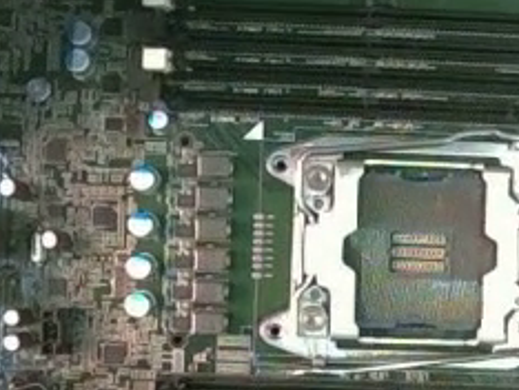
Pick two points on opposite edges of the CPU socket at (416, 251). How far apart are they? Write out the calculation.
True size ≈ 7.4 cm
Edge pixels: (413, 362), (420, 143)
Apparent size = sqrt((420 - 413)^2 + (362 - 143)^2) = 219 px
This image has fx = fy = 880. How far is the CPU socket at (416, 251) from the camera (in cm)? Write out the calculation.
Depth = focal length * true size / apparent size = 880 * 7.4 / 219 = 29.7 cm
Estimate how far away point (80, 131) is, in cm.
29.5
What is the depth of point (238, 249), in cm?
29.6
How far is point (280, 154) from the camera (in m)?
0.295
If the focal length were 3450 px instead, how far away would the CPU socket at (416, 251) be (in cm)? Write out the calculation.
Depth = focal length * true size / apparent size = 3450 * 7.4 / 219 = 116.6 cm
